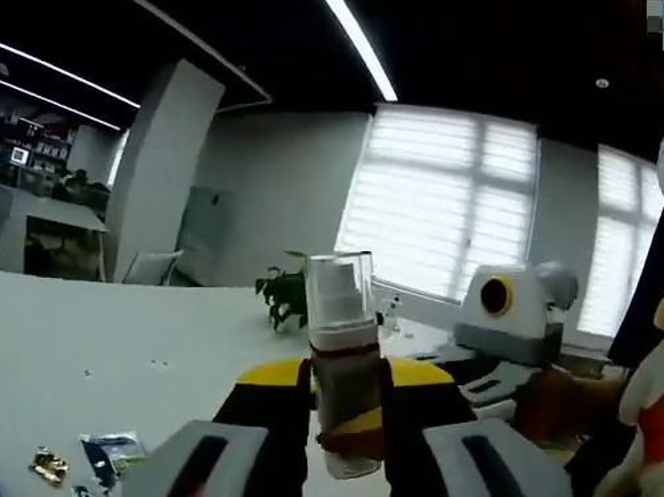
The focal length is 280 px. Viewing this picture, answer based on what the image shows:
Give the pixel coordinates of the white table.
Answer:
(72, 364)

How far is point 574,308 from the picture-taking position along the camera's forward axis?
5.670 feet

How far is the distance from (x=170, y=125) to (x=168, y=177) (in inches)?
21.99

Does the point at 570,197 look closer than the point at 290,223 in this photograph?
Yes

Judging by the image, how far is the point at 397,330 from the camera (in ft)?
5.27

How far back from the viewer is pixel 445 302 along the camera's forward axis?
2.28m

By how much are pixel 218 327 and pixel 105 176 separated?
6.32m

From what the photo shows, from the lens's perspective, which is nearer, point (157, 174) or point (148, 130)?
point (148, 130)

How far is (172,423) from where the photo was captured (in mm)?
406

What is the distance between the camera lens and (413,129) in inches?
101.68

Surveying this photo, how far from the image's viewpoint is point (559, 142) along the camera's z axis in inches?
74.35

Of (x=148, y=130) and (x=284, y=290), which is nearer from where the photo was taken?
(x=284, y=290)

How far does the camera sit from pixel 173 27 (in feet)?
5.72

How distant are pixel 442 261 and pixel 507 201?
2.710 feet

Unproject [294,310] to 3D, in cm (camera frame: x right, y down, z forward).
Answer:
(-14.0, 23.3, 103.5)

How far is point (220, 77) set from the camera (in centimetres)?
293.1

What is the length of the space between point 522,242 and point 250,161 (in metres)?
3.14

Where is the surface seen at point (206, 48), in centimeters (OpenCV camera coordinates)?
(-131.8, -200.4, 212.3)
